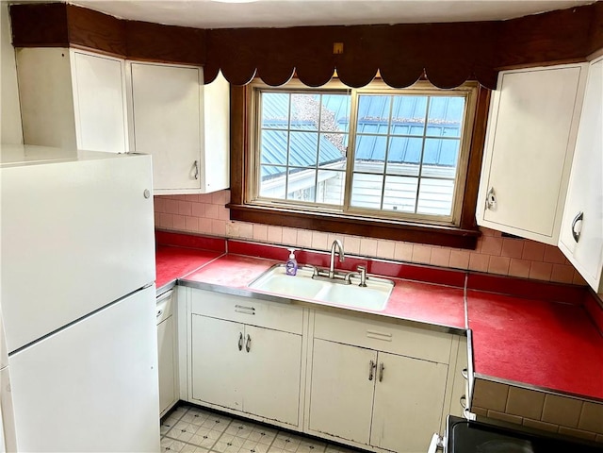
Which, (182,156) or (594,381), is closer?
(594,381)

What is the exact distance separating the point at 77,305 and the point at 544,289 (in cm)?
217

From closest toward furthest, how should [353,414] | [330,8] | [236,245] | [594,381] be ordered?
[594,381], [330,8], [353,414], [236,245]

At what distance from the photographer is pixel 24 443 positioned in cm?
126

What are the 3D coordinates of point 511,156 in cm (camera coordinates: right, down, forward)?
(91, -30, 189)

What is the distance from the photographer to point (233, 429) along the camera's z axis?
2471 mm

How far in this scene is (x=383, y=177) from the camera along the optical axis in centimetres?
257

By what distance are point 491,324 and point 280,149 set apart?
157 cm

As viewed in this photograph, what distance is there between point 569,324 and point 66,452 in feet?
6.94

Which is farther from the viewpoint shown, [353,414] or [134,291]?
[353,414]

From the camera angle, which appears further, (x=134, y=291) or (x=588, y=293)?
(x=588, y=293)

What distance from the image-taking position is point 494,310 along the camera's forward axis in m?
2.15

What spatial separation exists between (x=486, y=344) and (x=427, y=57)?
131 centimetres

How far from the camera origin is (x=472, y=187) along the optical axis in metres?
2.34

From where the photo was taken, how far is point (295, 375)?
2.31 metres

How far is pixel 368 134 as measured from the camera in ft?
8.32

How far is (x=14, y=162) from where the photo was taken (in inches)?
47.5

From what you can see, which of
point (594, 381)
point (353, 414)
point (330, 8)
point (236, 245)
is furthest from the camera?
point (236, 245)

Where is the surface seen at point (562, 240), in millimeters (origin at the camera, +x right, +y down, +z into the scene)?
(992, 52, 1665)

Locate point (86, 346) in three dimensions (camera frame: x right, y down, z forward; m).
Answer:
(-0.71, 0.40, 1.46)

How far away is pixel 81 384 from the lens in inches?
57.2

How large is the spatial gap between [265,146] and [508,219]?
1.50 meters

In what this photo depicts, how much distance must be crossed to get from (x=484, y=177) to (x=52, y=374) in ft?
6.24
